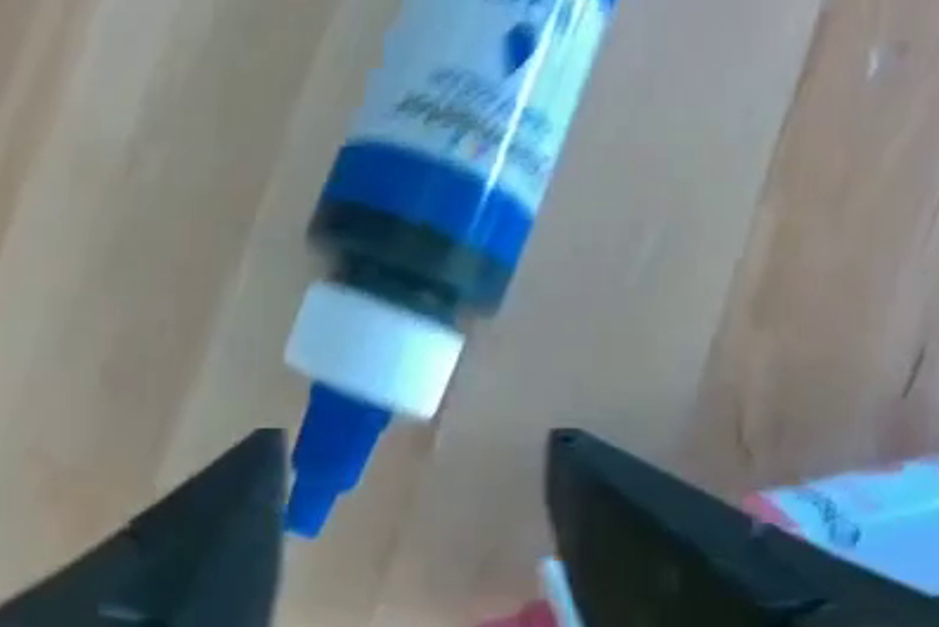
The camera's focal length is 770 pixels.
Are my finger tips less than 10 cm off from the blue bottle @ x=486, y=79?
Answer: Yes
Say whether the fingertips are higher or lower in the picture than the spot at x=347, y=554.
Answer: The fingertips are higher in the picture.
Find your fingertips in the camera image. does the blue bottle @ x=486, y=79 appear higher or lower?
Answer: The blue bottle @ x=486, y=79 is higher in the camera image.
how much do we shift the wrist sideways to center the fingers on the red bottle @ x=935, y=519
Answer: Approximately 7.6 cm to the right.
